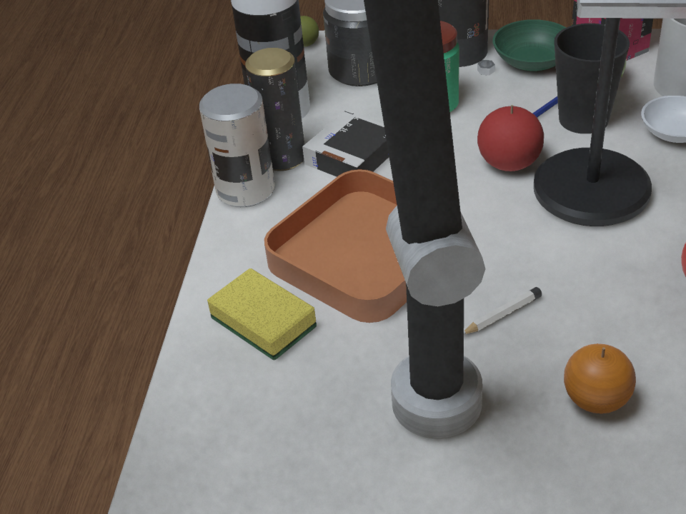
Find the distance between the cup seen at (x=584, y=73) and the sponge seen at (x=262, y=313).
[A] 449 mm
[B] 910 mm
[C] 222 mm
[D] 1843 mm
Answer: A
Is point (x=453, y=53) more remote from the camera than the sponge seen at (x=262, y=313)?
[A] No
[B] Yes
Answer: B
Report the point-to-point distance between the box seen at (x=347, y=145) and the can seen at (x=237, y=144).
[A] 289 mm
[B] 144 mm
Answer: B
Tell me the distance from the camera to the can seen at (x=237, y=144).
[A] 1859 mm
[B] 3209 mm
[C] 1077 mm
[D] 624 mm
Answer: C
